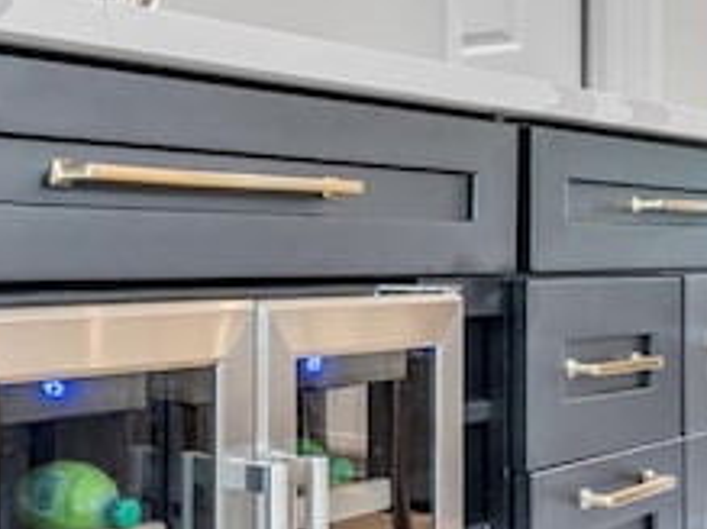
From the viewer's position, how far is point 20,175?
0.90 meters

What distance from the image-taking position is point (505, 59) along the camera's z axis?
3.35 metres

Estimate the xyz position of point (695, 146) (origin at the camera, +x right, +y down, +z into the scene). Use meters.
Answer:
(0.38, -0.13, 1.74)

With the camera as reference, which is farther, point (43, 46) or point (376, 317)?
point (376, 317)

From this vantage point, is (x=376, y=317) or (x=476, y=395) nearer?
(x=376, y=317)

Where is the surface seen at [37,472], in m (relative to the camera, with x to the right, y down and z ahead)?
(-0.19, 0.13, 0.89)

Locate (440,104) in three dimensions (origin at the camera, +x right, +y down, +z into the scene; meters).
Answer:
(0.07, -0.14, 1.29)

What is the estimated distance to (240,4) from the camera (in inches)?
83.6

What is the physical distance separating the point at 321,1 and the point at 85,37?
142 cm

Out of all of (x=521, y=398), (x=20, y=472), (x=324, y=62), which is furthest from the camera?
(x=521, y=398)

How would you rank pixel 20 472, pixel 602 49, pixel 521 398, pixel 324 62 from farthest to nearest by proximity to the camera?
1. pixel 602 49
2. pixel 521 398
3. pixel 324 62
4. pixel 20 472

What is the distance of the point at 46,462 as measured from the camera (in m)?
0.90

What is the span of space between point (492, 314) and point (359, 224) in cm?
24

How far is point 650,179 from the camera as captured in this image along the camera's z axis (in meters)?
1.64

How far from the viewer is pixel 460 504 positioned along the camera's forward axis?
1.30 meters

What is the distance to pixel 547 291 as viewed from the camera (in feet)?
4.69

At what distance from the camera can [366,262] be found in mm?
1211

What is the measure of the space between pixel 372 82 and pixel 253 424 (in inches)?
12.2

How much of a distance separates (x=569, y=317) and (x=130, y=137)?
61 cm

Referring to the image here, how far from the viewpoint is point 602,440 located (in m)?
1.51

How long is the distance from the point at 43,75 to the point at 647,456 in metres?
0.90

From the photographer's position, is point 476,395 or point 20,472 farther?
point 476,395

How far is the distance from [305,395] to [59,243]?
268 mm
